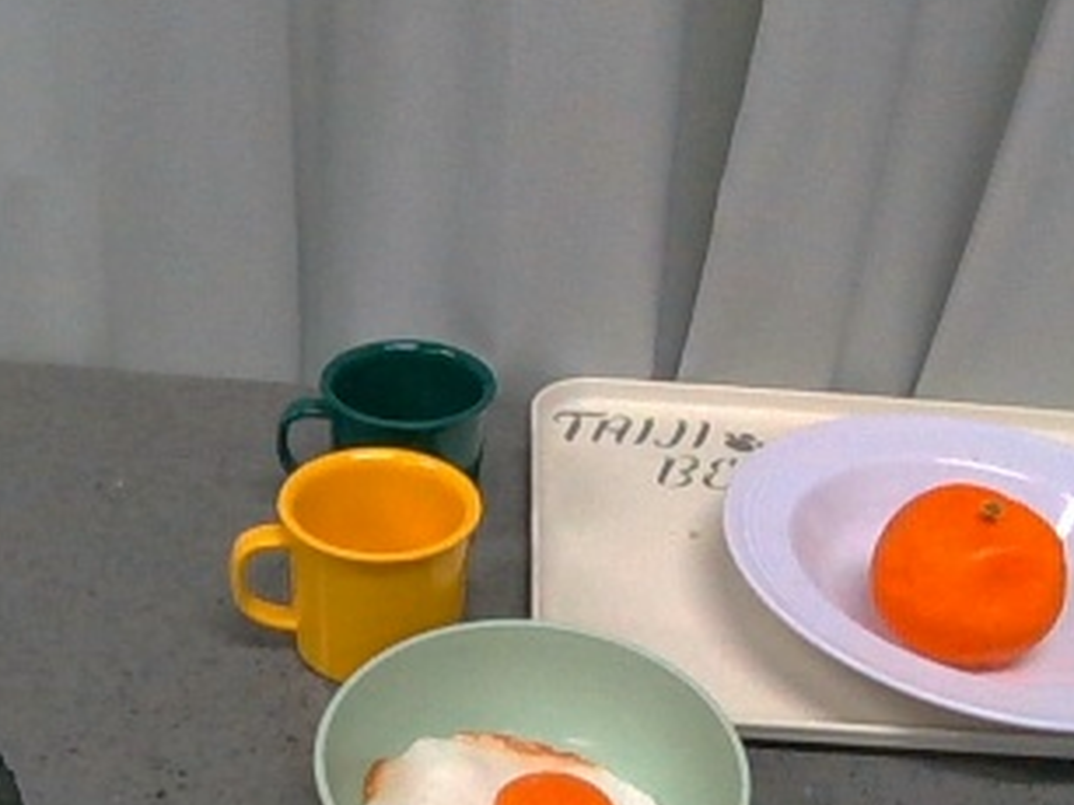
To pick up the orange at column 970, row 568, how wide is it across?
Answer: 73 millimetres.
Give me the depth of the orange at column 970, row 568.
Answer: 538 millimetres.
